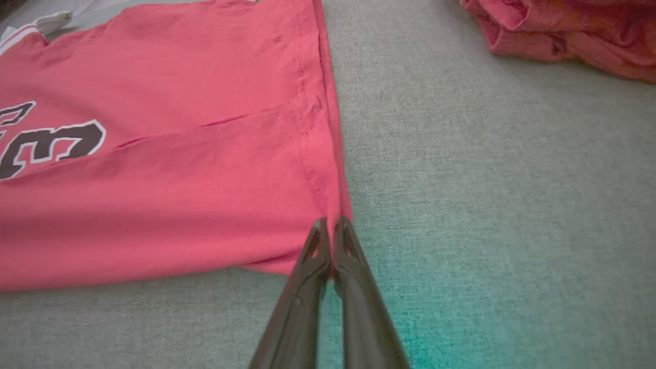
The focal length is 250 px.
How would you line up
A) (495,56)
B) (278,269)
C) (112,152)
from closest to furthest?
1. (278,269)
2. (112,152)
3. (495,56)

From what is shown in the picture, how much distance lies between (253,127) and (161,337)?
108 mm

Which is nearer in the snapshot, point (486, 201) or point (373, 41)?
point (486, 201)

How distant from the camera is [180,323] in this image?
10.7 centimetres

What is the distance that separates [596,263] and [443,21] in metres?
0.179

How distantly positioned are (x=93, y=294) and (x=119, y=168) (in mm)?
63

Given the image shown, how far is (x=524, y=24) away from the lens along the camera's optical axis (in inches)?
5.03

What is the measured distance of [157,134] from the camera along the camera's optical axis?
0.455 feet

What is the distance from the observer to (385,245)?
11.2 cm

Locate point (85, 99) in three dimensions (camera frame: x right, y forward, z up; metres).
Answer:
(-0.159, 0.158, 0.069)

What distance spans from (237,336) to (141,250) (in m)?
0.060

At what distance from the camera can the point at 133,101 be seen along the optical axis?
156 millimetres

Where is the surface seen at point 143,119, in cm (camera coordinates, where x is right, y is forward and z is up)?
(-11.0, 14.6, 5.0)

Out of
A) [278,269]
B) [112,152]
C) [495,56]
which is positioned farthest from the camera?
[495,56]

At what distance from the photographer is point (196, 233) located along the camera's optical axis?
11.6 cm

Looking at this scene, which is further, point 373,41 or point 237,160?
point 373,41

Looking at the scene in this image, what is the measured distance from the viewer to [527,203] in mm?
115

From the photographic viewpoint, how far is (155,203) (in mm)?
118

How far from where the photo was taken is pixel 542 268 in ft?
0.338

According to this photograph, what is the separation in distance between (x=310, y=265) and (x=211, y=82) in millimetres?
145

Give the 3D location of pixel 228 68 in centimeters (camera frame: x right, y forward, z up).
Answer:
(-6.6, 16.6, 9.1)

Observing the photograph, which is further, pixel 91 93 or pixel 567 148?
pixel 91 93
